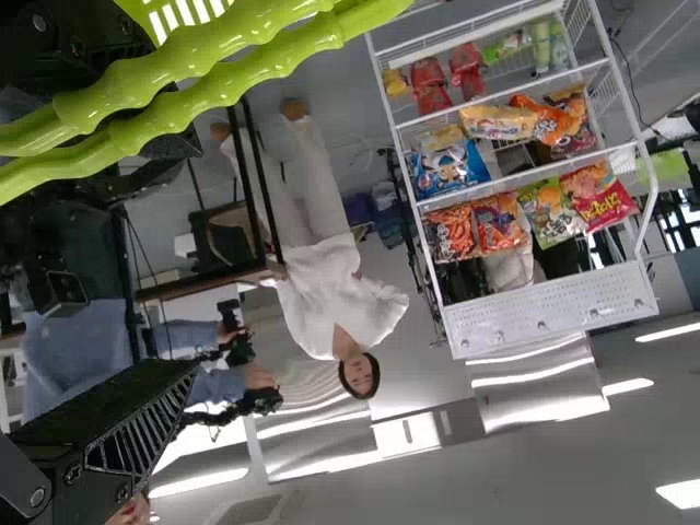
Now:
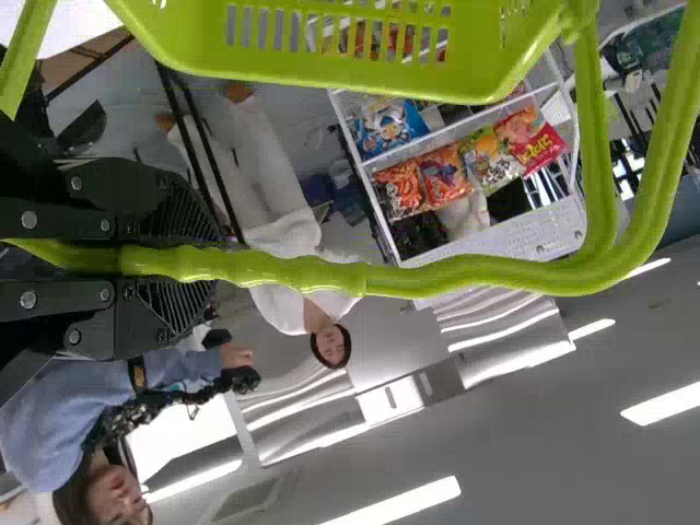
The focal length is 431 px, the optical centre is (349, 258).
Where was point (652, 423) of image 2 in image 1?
[691, 508]
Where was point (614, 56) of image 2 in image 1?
[697, 115]
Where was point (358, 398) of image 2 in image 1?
[373, 427]
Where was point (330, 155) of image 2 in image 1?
[376, 177]
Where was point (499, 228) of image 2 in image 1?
[551, 285]
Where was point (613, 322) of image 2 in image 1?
[650, 383]
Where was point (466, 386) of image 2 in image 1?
[487, 430]
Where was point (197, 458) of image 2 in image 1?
[204, 460]
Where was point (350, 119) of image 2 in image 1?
[408, 153]
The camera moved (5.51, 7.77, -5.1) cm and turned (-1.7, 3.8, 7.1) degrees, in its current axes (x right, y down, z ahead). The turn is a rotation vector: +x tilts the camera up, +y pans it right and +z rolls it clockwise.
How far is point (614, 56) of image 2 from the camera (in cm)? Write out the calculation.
Same point in image 1: (697, 115)
Lens distortion: small
Without the rotation = (697, 115) rotated by (1.7, -3.8, -7.1) degrees = (636, 69)
Disparity in x = 636 − 614 = 22 px
Pixels from centre = 636 − 349 = 287 px
Depth = (focal length × move right − pixels from centre × move ahead) ÷ disparity = (431 × 5.51 − 287 × (-5.1)) ÷ 22 = (2374.81 − (-1463.7)) ÷ 22 = 3838.51 ÷ 22 = 174.5 cm
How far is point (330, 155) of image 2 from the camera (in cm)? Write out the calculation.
Same point in image 1: (376, 177)
Lens distortion: small
Without the rotation = (376, 177) rotated by (1.7, -3.8, -7.1) degrees = (336, 163)
Disparity in y = 163 − 155 = 8 px, too small to triangulate
Estimated depth ≈ 385.5 cm
